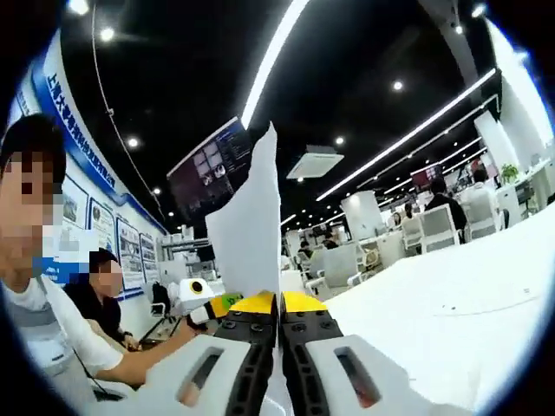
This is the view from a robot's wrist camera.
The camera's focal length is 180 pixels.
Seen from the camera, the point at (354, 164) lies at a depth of 459.2 centimetres.
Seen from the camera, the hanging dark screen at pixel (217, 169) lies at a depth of 80.7 centimetres.
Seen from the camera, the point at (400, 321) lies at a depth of 28.4 centimetres.
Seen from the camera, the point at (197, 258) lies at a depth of 445.9 centimetres.
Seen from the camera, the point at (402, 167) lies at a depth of 518.9 centimetres.
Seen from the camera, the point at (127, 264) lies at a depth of 200.8 centimetres.
